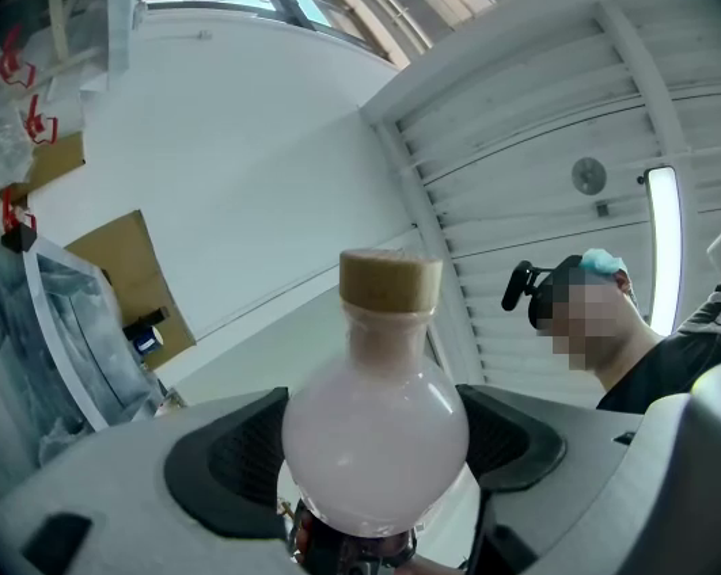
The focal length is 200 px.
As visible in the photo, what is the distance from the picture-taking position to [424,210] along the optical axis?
5.598 ft

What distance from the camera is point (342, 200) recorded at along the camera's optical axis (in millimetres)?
1298

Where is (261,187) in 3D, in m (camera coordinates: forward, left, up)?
(0.954, 0.516, 0.516)

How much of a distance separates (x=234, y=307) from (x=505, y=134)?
81.32 inches

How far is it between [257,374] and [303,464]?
114.5cm

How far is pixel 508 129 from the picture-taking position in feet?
3.540

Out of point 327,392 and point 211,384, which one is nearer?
point 327,392

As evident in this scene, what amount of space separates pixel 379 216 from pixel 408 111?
1098 mm

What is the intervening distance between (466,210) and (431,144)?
2.221 ft

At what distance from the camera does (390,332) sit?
6.8cm

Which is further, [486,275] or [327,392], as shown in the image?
[486,275]

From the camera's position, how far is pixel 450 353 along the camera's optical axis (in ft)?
6.596

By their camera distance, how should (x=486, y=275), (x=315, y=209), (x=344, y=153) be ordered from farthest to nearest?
(x=486, y=275) > (x=344, y=153) > (x=315, y=209)

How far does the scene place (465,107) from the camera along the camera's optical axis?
120.6 cm

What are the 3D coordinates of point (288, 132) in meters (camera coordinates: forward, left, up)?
(1.070, 0.457, 0.966)

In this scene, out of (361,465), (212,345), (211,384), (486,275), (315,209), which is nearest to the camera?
(361,465)

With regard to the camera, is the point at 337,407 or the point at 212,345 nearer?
the point at 337,407

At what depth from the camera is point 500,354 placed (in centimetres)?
195.2

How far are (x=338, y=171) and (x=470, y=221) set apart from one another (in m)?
1.190

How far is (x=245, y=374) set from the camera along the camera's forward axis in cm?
95.8

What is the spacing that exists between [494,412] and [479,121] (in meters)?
1.964

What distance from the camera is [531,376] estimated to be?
1.765 m

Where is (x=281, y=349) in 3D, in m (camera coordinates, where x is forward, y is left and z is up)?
(1.108, 0.450, -0.351)
